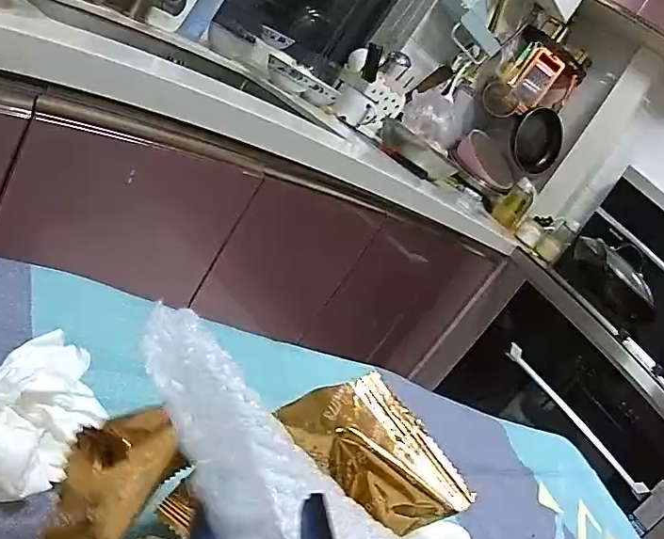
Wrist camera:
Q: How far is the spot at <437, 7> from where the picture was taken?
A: About 157.9 centimetres
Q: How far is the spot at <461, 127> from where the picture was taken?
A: About 203.9 centimetres
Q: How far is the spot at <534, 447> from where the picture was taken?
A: About 52.4 centimetres
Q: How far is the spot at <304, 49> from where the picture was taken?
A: About 153.4 centimetres
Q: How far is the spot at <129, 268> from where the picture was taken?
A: About 66.3 centimetres
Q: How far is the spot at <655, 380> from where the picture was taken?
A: About 140.8 centimetres
